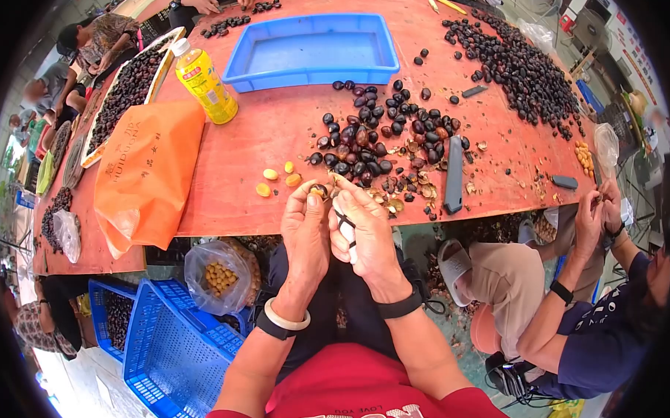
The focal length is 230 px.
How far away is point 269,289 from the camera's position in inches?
13.10

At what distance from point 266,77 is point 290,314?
16.77 inches

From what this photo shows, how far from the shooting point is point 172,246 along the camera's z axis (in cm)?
64.2

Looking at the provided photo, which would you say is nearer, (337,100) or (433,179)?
(433,179)

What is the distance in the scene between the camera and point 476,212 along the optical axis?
36.3cm

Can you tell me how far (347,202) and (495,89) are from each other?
547 mm

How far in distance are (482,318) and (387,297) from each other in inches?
26.00

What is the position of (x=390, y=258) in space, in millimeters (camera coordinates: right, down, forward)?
(64, 58, 255)

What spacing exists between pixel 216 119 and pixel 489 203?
1.853 feet

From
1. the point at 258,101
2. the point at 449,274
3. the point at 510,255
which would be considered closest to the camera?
the point at 510,255

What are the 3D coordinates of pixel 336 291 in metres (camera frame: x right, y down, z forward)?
(0.002, 0.146, 0.386)

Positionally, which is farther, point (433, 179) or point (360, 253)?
point (433, 179)

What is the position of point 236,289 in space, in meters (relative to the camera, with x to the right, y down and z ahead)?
(-0.245, 0.203, 0.506)

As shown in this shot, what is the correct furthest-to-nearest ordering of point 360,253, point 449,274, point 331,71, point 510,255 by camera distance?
point 449,274, point 331,71, point 510,255, point 360,253

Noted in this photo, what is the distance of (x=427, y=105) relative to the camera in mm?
418

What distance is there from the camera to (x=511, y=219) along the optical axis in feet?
2.318

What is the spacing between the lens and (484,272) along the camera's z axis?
1.291 feet

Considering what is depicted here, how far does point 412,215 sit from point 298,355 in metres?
0.310

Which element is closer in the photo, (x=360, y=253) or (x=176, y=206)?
(x=360, y=253)

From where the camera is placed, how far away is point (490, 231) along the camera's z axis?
696mm

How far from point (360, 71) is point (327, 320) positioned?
1.566 feet

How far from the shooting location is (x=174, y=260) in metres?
0.640

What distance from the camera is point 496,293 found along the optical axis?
0.351 m
